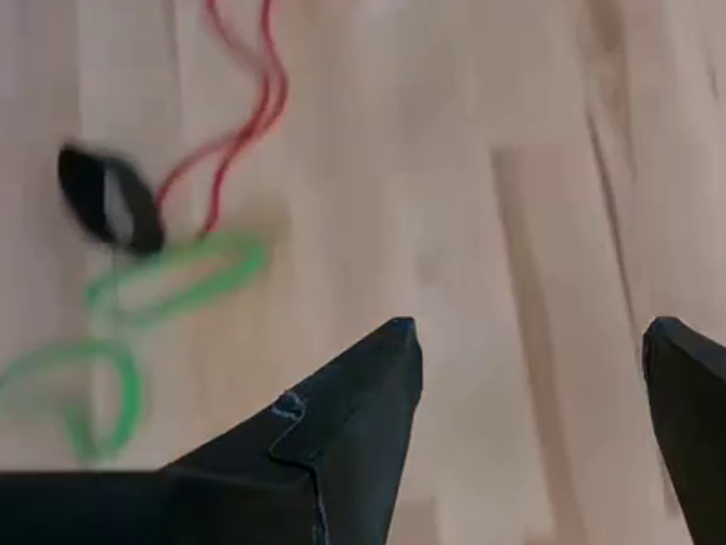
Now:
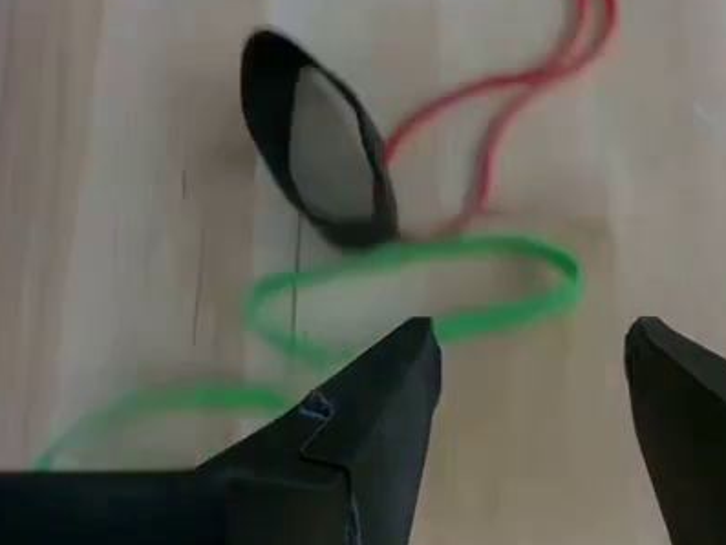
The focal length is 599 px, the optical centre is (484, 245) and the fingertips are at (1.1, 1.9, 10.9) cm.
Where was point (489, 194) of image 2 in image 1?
[219, 212]
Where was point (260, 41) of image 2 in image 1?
[64, 149]
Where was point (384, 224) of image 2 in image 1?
[157, 240]
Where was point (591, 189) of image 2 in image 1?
[278, 200]
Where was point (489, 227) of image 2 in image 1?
[220, 232]
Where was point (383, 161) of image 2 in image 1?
[151, 203]
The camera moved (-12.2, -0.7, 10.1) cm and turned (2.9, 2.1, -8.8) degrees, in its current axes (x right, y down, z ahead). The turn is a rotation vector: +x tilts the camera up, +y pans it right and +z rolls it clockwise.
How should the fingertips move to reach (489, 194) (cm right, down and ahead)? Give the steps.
Same point in image 1: (219, 212)
Lens distortion: small
Corrected for the turn = (219, 212) rotated by (-2.9, -2.1, 8.8) degrees = (199, 200)
Parallax in x = 199 - 489 = -290 px
Pixels from centre = 199 - 484 = -285 px
Depth = (focal length * move right - pixels from centre * move ahead) / parallax = (599 * (-12.2) - (-285) * 10.1) / (-290) = (-7307.8 - (-2878.5)) / (-290) = -4429.3 / (-290) = 15.3 cm
Right of the camera = (x - centre x) * depth / focal length = (489 - 484) * 15.3 / 599 = 0.1 cm
Down from the camera = (y - centre y) * depth / focal length = (194 - 245) * 15.3 / 599 = -1.3 cm
From the fingertips = (right, down, depth) - fingertips = (0.1, -1.3, 15.3) - (1.1, 1.9, 10.9) = (-1.0, -3.2, 4.4) cm
Between the fingers? no
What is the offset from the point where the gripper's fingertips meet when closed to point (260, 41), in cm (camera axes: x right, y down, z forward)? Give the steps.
Same point in image 1: (64, 149)
Lens distortion: small
Corrected for the turn = (64, 149) rotated by (-2.9, -2.1, 8.8) degrees = (53, 112)
Parallax in x = 53 - 260 = -207 px
Pixels from centre = 53 - 484 = -431 px
Depth = (focal length * move right - pixels from centre * move ahead) / parallax = (599 * (-12.2) - (-431) * 10.1) / (-207) = (-7307.8 - (-4353.1)) / (-207) = -2954.7 / (-207) = 14.3 cm
Right of the camera = (x - centre x) * depth / focal length = (260 - 484) * 14.3 / 599 = -5.3 cm
Down from the camera = (y - centre y) * depth / focal length = (41 - 245) * 14.3 / 599 = -4.9 cm
From the fingertips = (right, down, depth) - fingertips = (-5.3, -4.9, 14.3) - (1.1, 1.9, 10.9) = (-6.4, -6.8, 3.4) cm
Between the fingers? no
